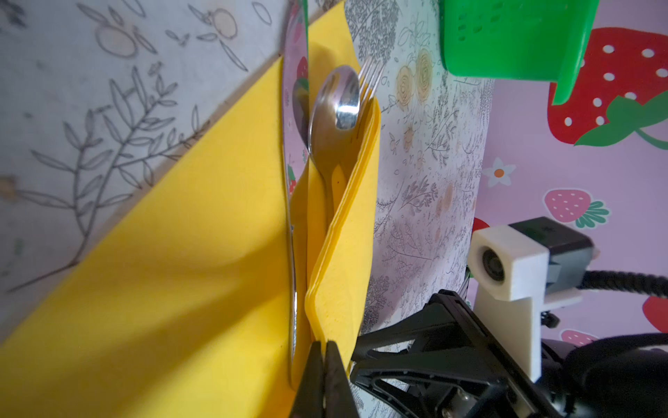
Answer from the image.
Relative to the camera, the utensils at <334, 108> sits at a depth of 10.7 centimetres.
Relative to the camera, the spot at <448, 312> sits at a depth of 17.6 centimetres.
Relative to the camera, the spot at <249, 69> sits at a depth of 9.0 centimetres.
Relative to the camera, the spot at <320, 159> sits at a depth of 12.2 centimetres.
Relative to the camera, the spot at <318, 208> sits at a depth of 13.0 centimetres.
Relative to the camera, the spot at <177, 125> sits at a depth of 7.6 centimetres.
